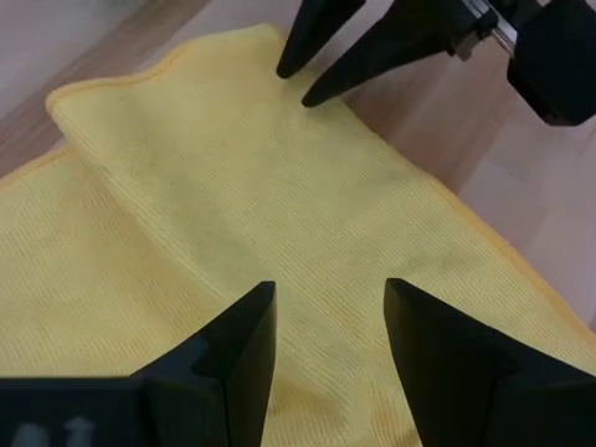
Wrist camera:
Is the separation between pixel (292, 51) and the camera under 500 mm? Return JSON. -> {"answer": true}
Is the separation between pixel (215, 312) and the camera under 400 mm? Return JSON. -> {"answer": true}
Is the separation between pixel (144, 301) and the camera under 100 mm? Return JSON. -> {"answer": false}
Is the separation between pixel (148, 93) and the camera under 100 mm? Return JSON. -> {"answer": false}
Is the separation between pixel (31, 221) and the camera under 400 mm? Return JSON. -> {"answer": true}
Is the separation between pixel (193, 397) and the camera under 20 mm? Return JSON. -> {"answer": false}
